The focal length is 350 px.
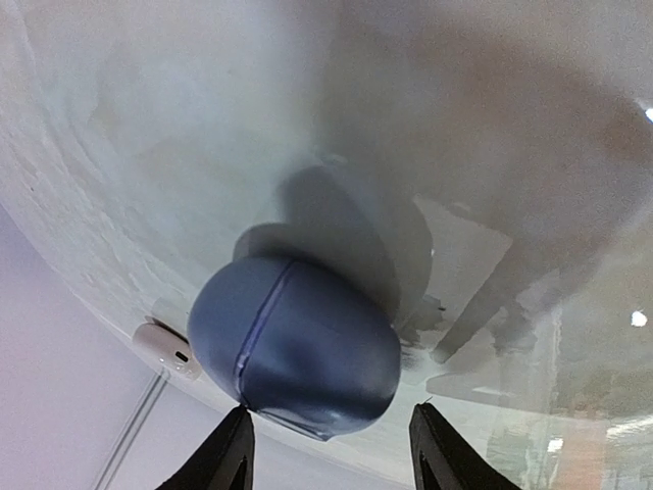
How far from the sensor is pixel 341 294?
0.07m

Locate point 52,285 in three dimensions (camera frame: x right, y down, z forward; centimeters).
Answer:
(-33.5, 5.0, 32.9)

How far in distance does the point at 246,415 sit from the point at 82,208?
96 mm

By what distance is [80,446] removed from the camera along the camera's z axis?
0.47 metres

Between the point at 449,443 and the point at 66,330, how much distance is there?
0.51 metres

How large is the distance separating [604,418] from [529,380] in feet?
0.13

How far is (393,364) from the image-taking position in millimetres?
70

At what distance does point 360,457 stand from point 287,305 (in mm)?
356

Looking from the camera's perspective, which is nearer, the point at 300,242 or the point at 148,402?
the point at 300,242

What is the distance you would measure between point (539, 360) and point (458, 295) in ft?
0.10

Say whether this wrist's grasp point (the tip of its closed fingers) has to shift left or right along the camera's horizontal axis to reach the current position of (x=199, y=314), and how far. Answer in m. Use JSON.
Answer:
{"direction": "left", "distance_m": 0.029}

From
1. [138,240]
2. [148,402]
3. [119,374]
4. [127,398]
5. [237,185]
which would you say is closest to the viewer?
[237,185]

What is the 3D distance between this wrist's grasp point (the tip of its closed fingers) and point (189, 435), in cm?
77.6

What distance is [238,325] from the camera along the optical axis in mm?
64

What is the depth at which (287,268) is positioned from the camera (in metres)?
0.07

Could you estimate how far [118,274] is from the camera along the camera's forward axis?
0.491ft

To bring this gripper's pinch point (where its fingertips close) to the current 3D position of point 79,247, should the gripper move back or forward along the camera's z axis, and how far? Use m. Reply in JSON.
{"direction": "forward", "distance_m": 0.058}

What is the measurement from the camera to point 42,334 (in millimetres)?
332

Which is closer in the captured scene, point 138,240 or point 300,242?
point 300,242

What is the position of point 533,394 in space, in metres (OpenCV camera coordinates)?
(0.058, 0.042, 0.080)

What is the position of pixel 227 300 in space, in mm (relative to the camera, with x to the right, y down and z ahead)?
(-20, 11, 67)

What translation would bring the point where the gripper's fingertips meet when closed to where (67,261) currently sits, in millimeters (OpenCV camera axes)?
(-187, -40, 107)

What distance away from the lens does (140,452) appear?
63.1 cm

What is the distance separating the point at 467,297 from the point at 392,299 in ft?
0.05

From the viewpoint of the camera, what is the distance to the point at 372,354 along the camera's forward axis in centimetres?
6.5

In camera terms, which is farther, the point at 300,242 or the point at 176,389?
the point at 176,389

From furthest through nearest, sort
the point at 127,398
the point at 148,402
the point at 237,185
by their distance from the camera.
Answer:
the point at 148,402 > the point at 127,398 > the point at 237,185
